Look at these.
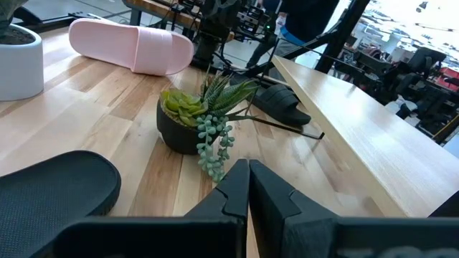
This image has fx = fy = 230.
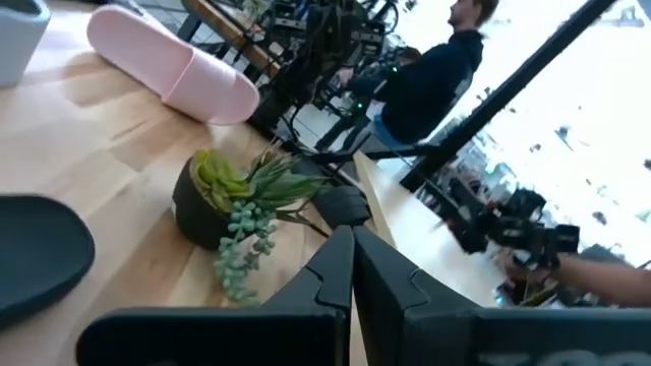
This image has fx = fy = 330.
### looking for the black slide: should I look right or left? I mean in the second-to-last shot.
left

